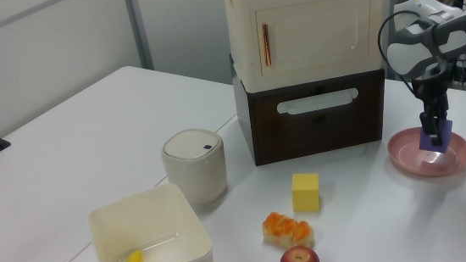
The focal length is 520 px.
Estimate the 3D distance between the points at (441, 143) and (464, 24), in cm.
42.3
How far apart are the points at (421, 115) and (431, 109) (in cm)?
2.9
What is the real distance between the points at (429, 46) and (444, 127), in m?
0.383
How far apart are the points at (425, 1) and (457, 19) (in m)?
0.202
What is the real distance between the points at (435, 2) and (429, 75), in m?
0.159
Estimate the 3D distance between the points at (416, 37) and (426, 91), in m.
0.233
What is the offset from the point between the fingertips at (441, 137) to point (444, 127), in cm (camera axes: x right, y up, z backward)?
1.3, 2.5, -1.6
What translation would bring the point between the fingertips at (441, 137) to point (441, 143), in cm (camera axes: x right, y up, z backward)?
-1.0, -1.3, 3.2
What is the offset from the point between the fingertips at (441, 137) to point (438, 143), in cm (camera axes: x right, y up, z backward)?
-1.8, -1.3, 3.6
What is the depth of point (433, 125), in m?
1.160
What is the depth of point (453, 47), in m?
0.888
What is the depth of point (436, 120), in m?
1.186
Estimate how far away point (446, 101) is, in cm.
124.3
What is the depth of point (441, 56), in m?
0.923
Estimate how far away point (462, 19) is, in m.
0.854
